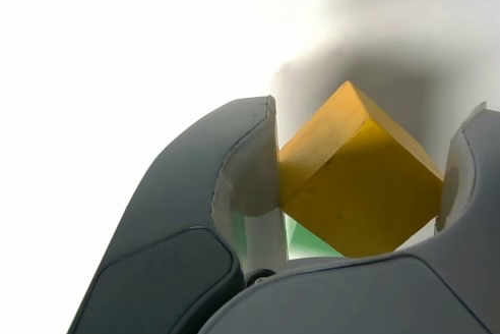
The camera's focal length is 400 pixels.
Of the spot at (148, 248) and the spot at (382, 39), the spot at (148, 248) is higher.
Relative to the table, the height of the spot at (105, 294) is 17.5 cm.
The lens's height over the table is 22.4 cm.
